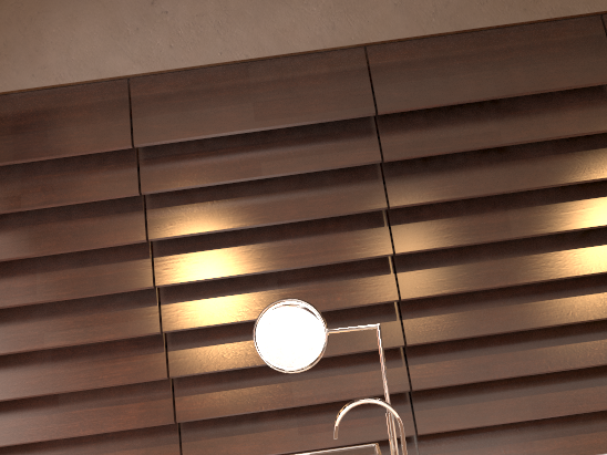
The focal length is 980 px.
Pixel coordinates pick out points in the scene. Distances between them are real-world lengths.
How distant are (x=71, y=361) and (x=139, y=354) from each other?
0.28 m

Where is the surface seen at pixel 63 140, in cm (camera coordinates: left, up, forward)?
(96, 35, 399)

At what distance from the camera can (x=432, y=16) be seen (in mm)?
4031

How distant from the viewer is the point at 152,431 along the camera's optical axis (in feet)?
13.4

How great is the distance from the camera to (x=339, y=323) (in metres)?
4.06

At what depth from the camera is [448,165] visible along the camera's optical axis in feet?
13.3

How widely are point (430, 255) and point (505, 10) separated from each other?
1030mm

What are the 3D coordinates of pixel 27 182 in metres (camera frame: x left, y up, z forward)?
(1.12, 0.18, 4.02)

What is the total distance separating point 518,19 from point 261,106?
110 centimetres

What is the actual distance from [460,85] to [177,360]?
1601 mm

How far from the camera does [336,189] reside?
4.03m

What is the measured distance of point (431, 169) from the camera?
405 cm

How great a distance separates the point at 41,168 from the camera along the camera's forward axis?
405 centimetres

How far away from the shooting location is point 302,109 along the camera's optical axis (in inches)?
157

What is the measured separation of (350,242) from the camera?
13.2ft

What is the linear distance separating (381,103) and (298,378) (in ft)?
3.85

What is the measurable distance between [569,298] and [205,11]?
189 cm

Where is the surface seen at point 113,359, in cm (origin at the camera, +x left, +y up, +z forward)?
(79, -55, 405)
